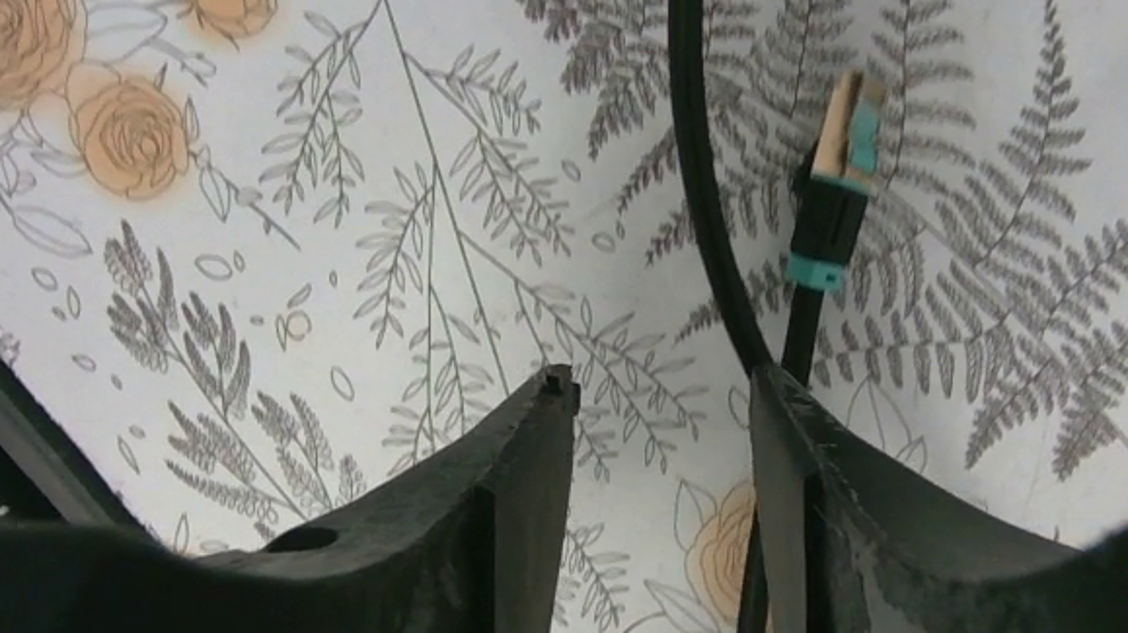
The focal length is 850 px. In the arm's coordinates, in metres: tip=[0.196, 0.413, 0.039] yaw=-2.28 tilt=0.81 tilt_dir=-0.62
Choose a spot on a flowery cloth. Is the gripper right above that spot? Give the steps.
Flowery cloth: at (252, 137)
Spot straight below the gripper: (677, 356)
Error right in the image: about -0.095 m
Error up in the image: about 0.049 m
Image right, in the arm's axes = (cos(yaw), sin(yaw)) = (cos(-2.28), sin(-2.28)) = (-0.651, -0.759)
Image up, in the arm's axes = (-sin(yaw), cos(yaw)) = (0.759, -0.651)
Move = error right * image right + error up * image up = -0.095 * (-0.651, -0.759) + 0.049 * (0.759, -0.651) = (0.099, 0.040) m
Goal = tip + move = (0.196, 0.413) + (0.099, 0.040) = (0.295, 0.453) m
Distance to move = sqrt(0.099^2 + 0.040^2) = 0.107 m
Lined up (within 0.02 m)? 0.107 >= 0.02, so no
